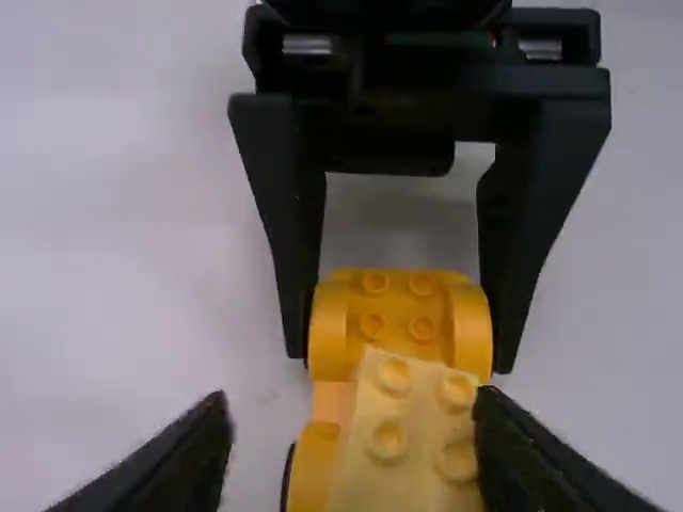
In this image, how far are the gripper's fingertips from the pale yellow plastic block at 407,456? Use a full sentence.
The gap from the gripper tips to the pale yellow plastic block at 407,456 is around 1.5 cm.
